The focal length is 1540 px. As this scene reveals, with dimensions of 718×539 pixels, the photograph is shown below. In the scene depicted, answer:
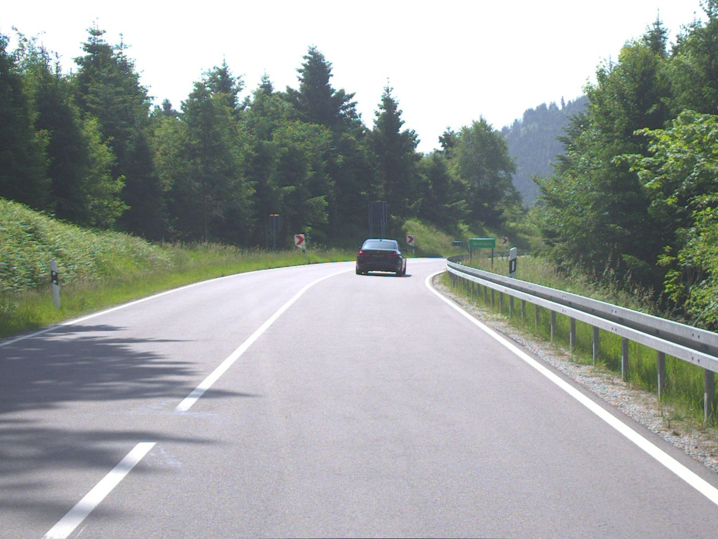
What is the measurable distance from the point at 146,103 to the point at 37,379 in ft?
211

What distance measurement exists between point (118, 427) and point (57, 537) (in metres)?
4.28

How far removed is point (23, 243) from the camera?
1386 inches

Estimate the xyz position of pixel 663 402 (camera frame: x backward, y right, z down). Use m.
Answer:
(-14.13, 2.80, 1.21)

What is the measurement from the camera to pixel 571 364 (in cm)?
1815

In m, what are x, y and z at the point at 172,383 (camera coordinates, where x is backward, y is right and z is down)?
(-15.14, -1.84, 1.11)

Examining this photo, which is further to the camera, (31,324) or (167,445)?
(31,324)

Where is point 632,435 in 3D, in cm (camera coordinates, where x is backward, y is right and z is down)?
(-1158, 206, 124)

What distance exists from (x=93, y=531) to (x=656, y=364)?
9452 mm

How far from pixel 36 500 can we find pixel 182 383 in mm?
6460

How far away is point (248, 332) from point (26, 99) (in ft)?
113

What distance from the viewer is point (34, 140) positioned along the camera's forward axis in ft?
174

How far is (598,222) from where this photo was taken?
46489 mm

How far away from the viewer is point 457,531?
7.82 metres

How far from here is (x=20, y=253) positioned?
3478 centimetres

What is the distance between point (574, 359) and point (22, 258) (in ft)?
62.5

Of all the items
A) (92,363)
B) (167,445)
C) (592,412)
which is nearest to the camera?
(167,445)

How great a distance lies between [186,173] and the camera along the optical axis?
257ft

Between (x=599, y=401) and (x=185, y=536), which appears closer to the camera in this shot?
(x=185, y=536)

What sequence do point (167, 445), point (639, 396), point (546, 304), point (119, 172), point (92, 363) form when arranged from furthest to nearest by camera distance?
point (119, 172)
point (546, 304)
point (92, 363)
point (639, 396)
point (167, 445)

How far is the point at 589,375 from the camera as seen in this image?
16.7m

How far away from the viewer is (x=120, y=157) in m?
62.3

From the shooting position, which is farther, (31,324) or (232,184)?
(232,184)
